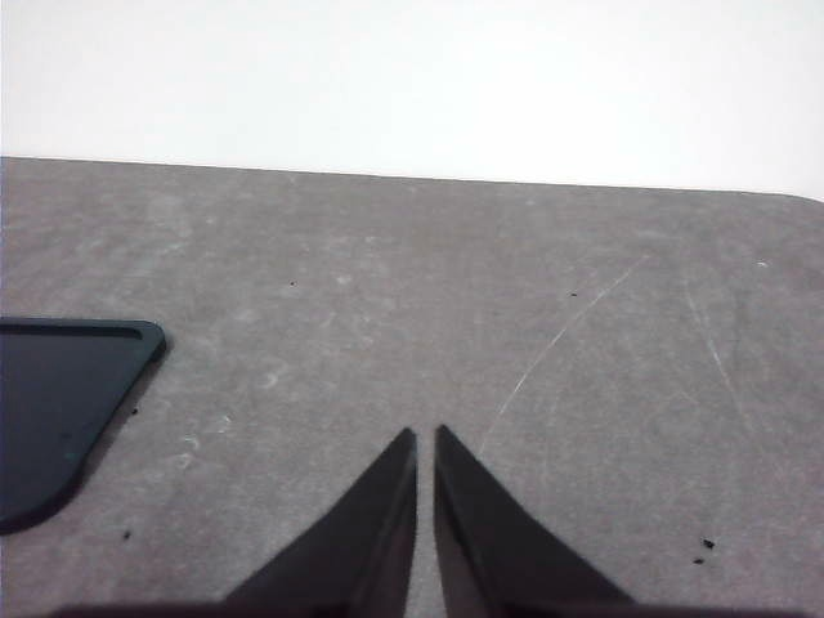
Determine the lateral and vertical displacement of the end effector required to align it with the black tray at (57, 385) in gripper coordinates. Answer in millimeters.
The gripper should go 205 mm to the left and 87 mm down.

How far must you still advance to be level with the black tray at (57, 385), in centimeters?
About 18.6 cm, forward only.

